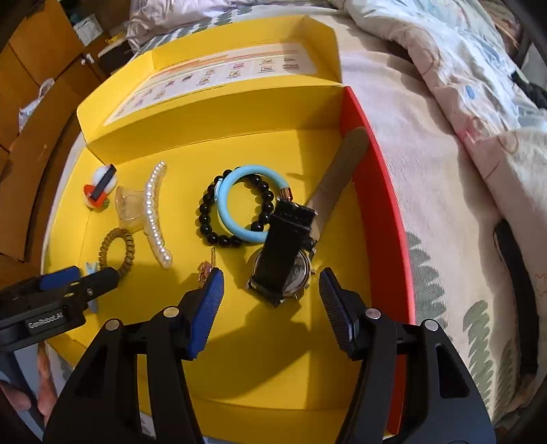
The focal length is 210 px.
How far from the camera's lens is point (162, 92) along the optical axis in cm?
20.7

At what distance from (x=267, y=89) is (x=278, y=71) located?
4.3 centimetres

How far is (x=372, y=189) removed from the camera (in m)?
0.129

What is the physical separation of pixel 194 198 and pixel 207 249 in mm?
52

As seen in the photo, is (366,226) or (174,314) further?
(366,226)

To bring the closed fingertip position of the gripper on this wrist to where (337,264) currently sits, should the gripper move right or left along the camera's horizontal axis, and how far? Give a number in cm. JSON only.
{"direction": "right", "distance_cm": 4.7}

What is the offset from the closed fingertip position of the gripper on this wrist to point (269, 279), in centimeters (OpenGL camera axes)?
(-0.1, 0.1, 0.9)

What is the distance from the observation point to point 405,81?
0.216m

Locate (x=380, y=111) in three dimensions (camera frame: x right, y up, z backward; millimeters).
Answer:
(129, 127, -201)

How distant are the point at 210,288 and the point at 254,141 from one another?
15.7cm

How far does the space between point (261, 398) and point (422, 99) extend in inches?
14.74

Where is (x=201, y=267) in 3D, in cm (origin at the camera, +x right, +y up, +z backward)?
(-5.1, -3.6, -15.0)

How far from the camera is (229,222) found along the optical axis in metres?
0.144

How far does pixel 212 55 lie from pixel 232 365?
41.4 cm

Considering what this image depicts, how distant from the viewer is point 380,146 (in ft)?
0.600

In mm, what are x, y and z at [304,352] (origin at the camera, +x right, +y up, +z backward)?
(23, -89, -120)

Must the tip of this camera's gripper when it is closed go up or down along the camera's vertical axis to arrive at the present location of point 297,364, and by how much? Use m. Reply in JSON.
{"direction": "down", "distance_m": 0.061}

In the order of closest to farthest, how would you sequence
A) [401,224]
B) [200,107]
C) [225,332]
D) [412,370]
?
[412,370]
[401,224]
[225,332]
[200,107]

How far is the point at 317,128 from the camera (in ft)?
0.657

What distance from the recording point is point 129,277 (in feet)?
0.528

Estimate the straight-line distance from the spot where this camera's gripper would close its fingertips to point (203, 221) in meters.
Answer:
0.072

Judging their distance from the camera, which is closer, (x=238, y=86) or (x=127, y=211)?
(x=127, y=211)

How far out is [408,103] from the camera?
20.1cm

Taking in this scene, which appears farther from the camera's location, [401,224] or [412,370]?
[401,224]

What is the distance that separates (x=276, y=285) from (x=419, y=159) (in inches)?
7.36

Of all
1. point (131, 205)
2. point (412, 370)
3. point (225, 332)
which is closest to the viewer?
point (412, 370)

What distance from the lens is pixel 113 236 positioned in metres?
0.180
